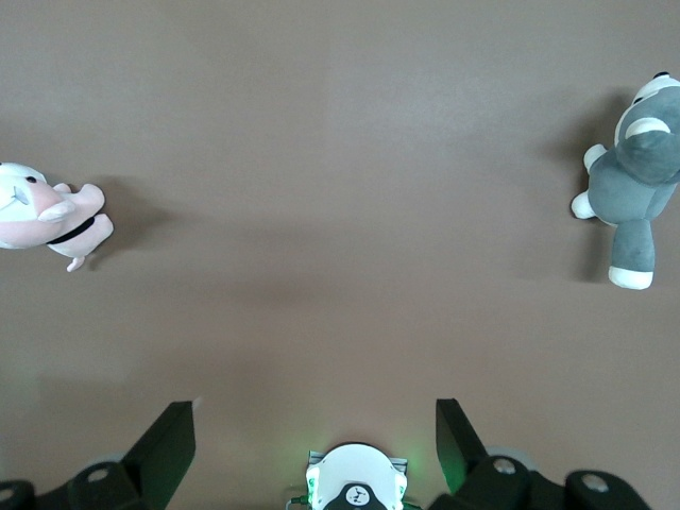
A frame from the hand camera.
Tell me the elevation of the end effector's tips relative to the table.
52 centimeters
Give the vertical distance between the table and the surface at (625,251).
9 centimeters
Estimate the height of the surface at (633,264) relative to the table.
10 centimeters
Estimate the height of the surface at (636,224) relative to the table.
9 centimeters
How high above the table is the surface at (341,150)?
0 centimeters
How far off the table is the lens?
66 centimeters
